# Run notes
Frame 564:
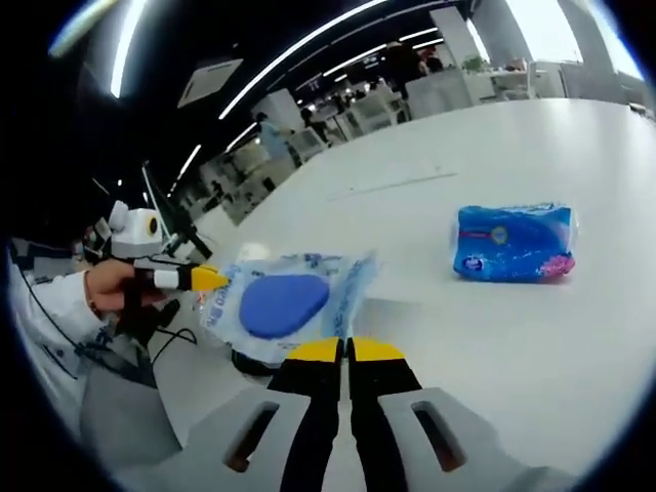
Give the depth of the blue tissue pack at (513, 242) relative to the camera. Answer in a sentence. The estimated depth of the blue tissue pack at (513, 242) from the camera is 0.17 m.
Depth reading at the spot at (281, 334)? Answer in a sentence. From where the picture was taken, the spot at (281, 334) is about 0.17 m away.
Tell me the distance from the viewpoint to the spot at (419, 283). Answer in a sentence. Measured from the camera, the spot at (419, 283) is 0.21 m away.
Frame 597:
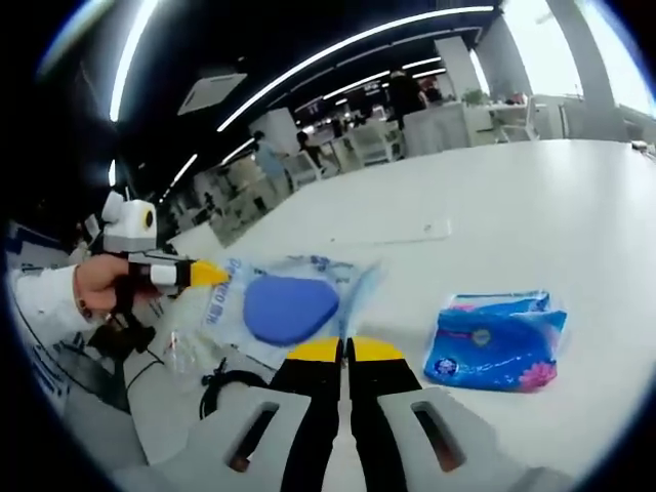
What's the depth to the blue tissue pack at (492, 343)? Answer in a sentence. The camera sees the blue tissue pack at (492, 343) at a depth of 0.14 m.
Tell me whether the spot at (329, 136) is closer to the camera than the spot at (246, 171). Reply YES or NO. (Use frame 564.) YES
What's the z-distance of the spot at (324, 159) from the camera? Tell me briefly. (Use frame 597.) The spot at (324, 159) sits 3.11 m from the camera.
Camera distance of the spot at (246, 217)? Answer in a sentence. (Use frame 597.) The camera is separated from the spot at (246, 217) by 4.62 m.
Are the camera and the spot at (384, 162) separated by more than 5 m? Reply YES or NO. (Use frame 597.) NO
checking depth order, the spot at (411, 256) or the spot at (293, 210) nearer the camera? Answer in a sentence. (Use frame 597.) Of the spot at (411, 256) and the spot at (293, 210), nearest the camera position is the spot at (411, 256).
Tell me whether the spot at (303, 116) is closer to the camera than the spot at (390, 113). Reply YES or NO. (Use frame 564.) NO
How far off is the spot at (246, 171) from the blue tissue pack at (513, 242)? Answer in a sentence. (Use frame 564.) The segment joining the blue tissue pack at (513, 242) and the spot at (246, 171) has a length of 5.32 m.
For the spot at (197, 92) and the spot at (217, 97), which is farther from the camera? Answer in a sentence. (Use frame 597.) Comparing the spot at (197, 92) with the spot at (217, 97), the object at greater depth is the spot at (217, 97).
